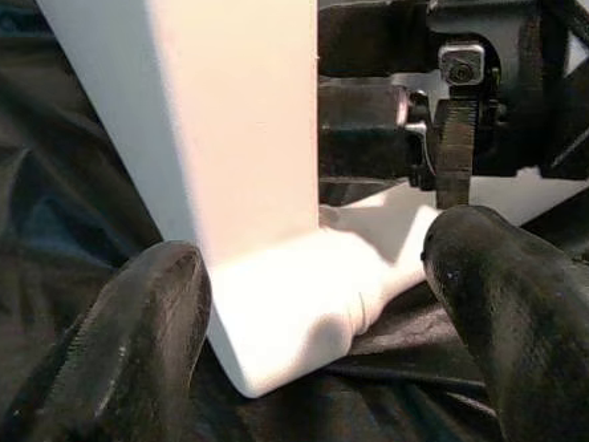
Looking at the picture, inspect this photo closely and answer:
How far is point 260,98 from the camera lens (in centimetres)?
12.1

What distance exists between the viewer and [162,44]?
10.2cm

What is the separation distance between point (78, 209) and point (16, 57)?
6.11 inches

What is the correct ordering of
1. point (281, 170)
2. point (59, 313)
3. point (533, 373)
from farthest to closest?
point (59, 313) → point (281, 170) → point (533, 373)

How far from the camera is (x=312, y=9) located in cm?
11.2

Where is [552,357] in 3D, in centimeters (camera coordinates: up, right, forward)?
(-1.7, 3.2, 6.9)

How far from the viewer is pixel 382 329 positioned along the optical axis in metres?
0.19

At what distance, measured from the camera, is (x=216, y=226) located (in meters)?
0.14

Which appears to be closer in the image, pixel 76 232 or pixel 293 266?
pixel 293 266

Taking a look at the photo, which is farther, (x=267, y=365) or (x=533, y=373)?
(x=267, y=365)

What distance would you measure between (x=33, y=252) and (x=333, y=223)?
0.411 ft

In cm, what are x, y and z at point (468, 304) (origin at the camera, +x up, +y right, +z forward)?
(-1.4, 2.9, 9.3)

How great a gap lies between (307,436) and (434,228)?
0.301 feet

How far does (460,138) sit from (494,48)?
24 mm

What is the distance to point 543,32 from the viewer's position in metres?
0.13

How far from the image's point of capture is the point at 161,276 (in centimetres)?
8.4

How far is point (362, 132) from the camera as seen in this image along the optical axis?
0.484 ft

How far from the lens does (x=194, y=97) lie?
11.4cm

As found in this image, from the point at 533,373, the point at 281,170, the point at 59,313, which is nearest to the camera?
the point at 533,373

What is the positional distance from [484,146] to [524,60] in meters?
0.03

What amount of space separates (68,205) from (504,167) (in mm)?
179

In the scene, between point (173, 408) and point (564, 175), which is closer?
point (173, 408)

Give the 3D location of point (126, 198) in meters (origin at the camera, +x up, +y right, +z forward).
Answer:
(0.010, -0.075, 0.236)
